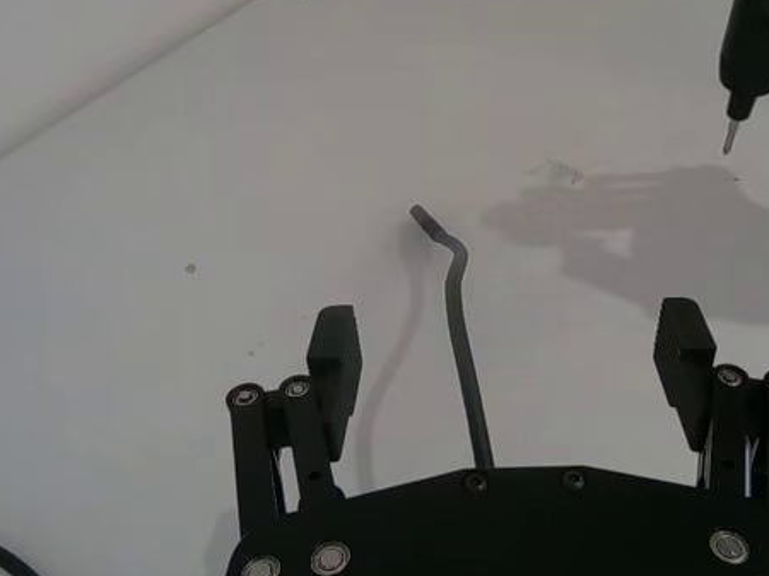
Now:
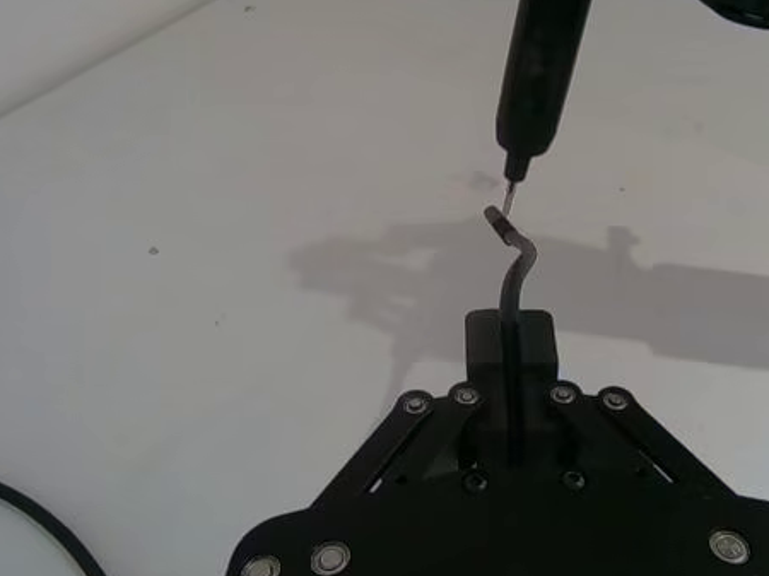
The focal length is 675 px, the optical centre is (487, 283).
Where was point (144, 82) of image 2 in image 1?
[194, 79]
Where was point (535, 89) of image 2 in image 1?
moved
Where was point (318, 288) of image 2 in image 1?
[368, 299]
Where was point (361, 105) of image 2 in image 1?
[423, 88]
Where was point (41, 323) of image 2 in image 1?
[63, 348]
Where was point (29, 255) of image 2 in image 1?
[60, 270]
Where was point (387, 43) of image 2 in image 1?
[452, 20]
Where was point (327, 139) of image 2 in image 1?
[384, 128]
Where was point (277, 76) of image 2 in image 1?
[334, 63]
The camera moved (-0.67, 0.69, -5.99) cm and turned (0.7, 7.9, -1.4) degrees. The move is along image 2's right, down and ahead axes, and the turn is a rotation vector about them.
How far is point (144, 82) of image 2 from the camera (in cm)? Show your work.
Match in image 1: (194, 79)
Lens distortion: small
Corrected for the turn = (194, 79) rotated by (-0.7, -7.9, 1.4) degrees = (83, 65)
Disparity in x = 83 - 144 = -61 px
Pixels from centre = 83 - 487 = -404 px
Depth = (focal length * move right - pixels from centre * move ahead) / disparity = (675 * (-0.67) - (-404) * (-5.99)) / (-61) = (-452.25 - 2419.96) / (-61) = -2872.21 / (-61) = 47.1 cm
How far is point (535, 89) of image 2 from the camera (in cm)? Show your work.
Match in image 1: it moved, so can't triangulate
Depth by eye ~ 24.6 cm
